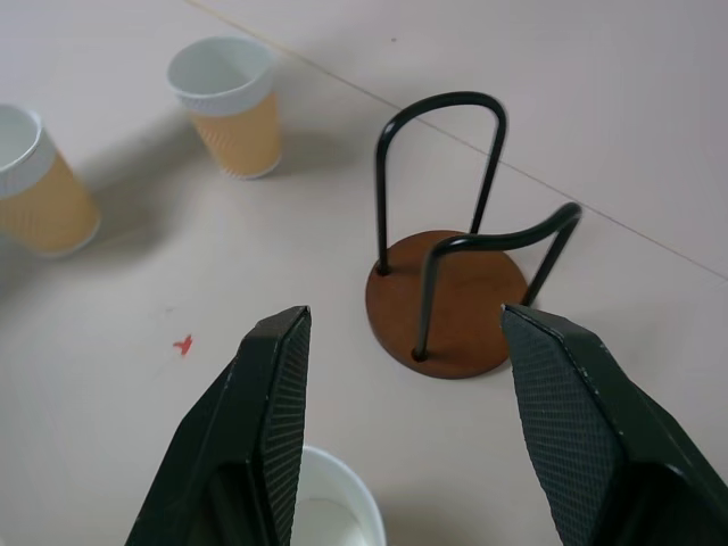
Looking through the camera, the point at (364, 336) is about 28.3 centimeters away.
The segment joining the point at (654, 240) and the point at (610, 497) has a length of 31.2 centimeters.
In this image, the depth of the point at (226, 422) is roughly 6.4 centimeters.
